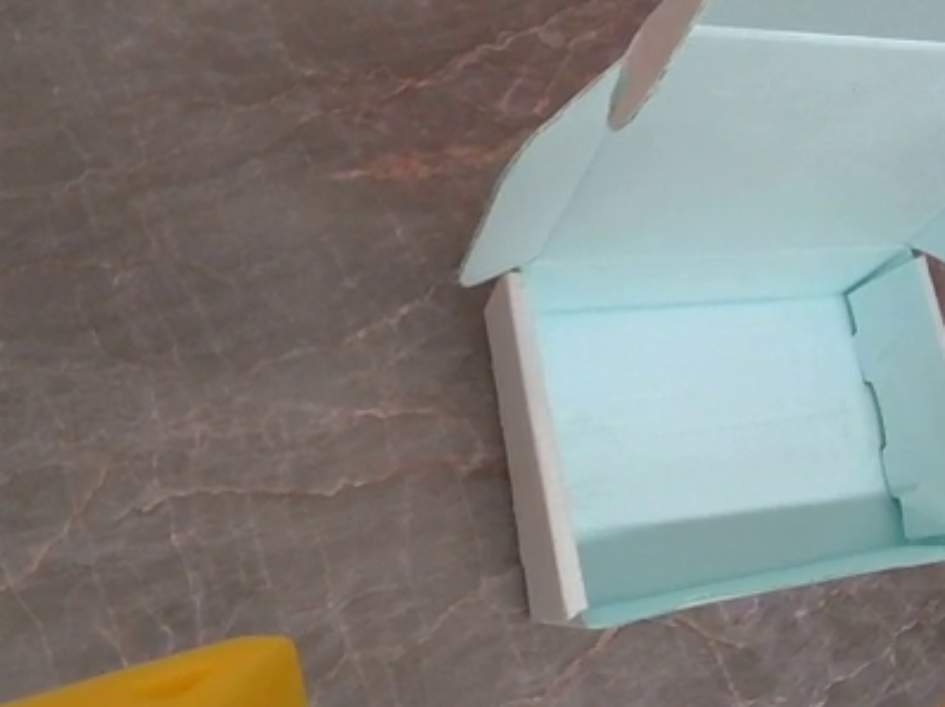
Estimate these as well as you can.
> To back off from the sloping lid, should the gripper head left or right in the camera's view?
Left
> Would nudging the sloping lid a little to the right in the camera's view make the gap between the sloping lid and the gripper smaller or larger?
Larger
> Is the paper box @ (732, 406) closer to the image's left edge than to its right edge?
No
